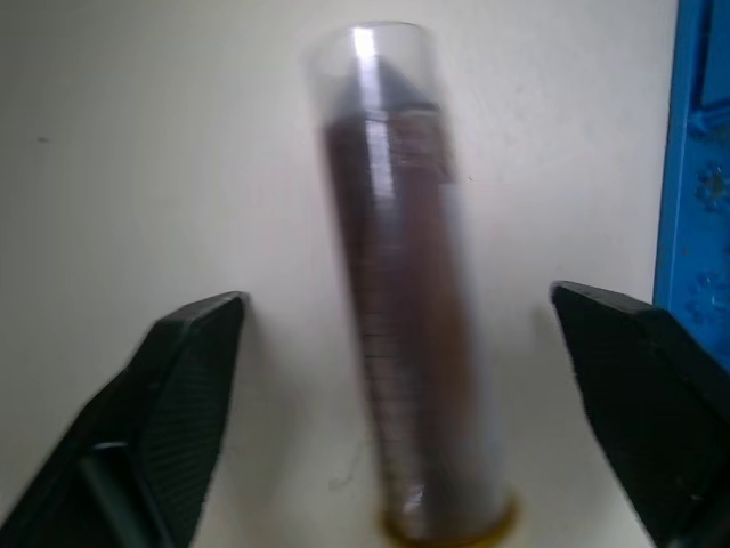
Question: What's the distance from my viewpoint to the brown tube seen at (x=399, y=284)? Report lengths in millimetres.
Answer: ~96 millimetres

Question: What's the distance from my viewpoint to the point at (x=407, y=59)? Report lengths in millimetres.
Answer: ~100 millimetres

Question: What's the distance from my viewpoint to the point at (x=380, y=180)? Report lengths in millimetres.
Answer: ~90 millimetres

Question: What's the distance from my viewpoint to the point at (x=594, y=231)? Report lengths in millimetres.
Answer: ~121 millimetres

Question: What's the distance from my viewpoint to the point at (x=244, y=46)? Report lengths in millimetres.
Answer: ~96 millimetres

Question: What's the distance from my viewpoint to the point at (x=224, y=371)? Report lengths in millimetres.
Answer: ~85 millimetres

